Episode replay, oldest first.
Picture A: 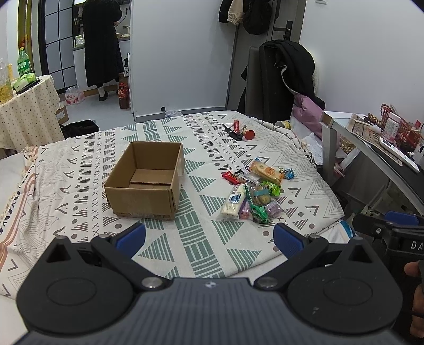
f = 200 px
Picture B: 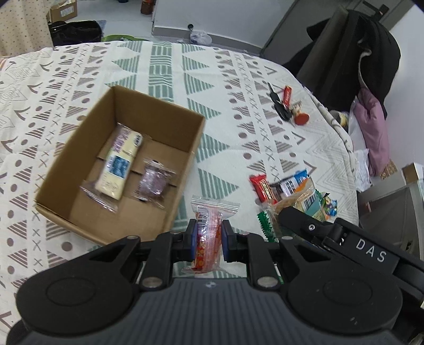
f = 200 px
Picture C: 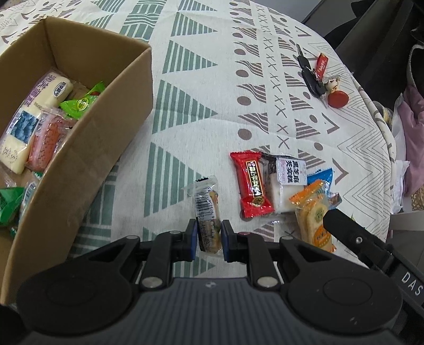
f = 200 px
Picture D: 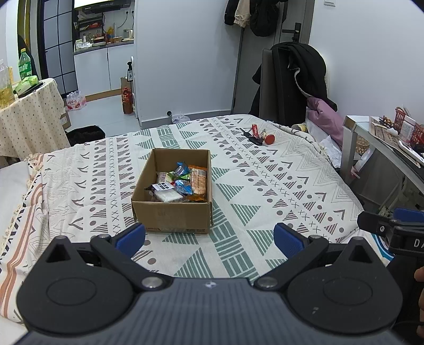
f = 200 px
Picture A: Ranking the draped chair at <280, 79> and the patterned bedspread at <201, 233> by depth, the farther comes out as the draped chair.
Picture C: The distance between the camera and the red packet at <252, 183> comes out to 20.1 cm.
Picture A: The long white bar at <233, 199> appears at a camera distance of 47.7 cm.
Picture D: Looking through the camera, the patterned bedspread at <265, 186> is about 55.8 cm away.
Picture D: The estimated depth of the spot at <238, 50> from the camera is 156.7 cm.
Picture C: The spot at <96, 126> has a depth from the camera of 10.2 cm.
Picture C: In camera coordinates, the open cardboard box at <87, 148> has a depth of 10.3 cm.
